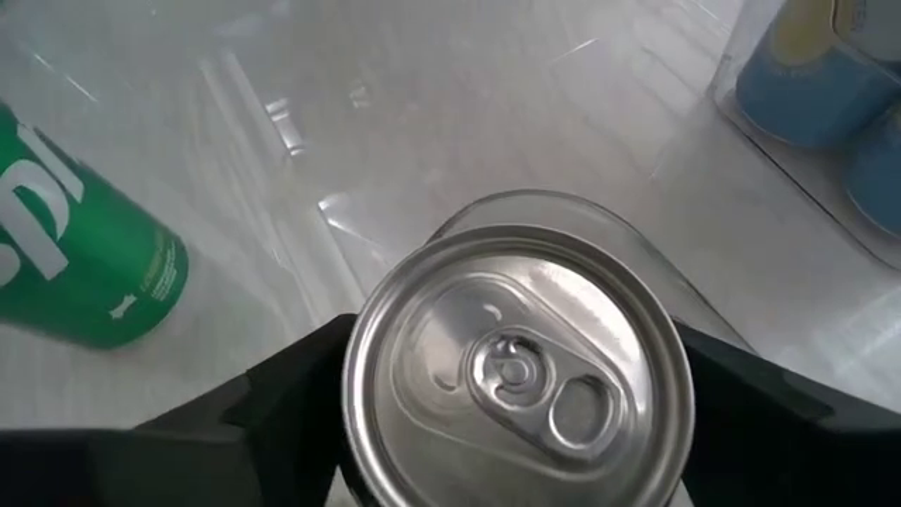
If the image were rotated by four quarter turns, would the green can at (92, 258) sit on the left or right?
left
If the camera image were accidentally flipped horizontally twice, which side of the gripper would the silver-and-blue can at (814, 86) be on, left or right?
right
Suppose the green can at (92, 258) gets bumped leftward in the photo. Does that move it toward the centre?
no
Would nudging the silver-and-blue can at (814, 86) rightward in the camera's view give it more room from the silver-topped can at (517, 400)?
yes
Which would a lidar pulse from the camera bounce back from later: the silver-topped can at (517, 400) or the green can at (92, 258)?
the green can
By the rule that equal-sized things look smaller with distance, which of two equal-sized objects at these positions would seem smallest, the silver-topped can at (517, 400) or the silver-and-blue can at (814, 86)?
the silver-and-blue can
